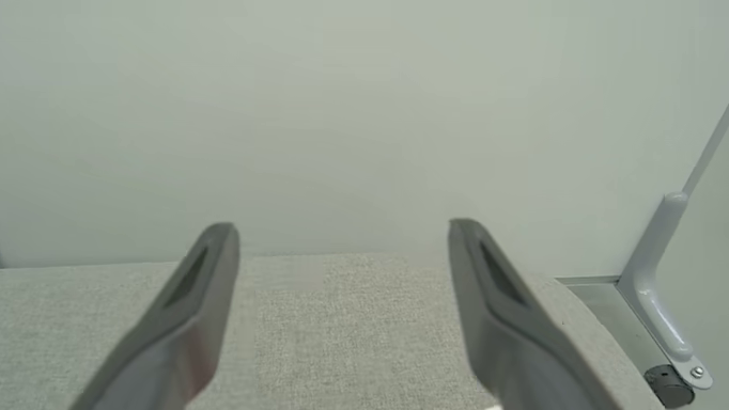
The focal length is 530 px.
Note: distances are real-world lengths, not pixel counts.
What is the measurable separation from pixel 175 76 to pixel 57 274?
283 millimetres

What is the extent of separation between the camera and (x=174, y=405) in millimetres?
75

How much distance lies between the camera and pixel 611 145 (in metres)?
0.735

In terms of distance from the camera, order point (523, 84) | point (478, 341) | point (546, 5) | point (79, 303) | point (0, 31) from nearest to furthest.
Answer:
point (478, 341)
point (79, 303)
point (0, 31)
point (546, 5)
point (523, 84)

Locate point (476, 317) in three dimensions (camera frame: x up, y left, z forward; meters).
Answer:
(-0.019, -0.019, 0.091)

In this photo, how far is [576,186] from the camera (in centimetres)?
76.5

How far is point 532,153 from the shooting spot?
0.717 m

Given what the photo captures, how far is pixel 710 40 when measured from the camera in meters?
0.667

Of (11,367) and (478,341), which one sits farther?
(11,367)

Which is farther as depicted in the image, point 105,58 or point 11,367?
point 105,58

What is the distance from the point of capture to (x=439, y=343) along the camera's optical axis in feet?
1.127

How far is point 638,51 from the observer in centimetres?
65.8

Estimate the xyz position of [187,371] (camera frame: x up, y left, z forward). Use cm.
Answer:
(-2.6, 2.7, 8.1)

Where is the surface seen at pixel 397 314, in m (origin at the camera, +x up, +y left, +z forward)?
(-0.073, -0.022, 0.358)

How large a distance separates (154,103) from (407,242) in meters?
0.386

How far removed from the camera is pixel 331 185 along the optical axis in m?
0.682

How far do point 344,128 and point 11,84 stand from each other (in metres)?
0.370

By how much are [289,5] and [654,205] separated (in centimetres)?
61.3

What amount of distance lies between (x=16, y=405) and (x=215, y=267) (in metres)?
0.250

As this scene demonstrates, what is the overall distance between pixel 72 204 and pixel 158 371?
644 mm

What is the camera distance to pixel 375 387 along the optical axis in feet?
1.005

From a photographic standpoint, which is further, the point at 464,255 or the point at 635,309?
the point at 635,309

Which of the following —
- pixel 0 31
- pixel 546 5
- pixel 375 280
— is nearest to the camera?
pixel 375 280
